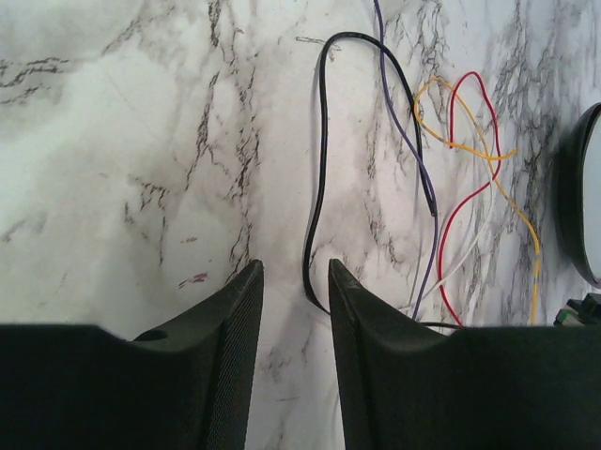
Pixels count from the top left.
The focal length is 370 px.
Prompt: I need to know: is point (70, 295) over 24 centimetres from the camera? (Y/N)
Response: N

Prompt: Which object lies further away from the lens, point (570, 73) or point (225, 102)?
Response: Point (570, 73)

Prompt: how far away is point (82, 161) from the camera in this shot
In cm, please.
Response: 11.3 centimetres

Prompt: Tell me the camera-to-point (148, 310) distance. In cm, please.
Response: 12.5 centimetres

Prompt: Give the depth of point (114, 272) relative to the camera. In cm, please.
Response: 11.9 centimetres

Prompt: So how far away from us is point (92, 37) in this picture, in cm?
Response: 11.4 centimetres

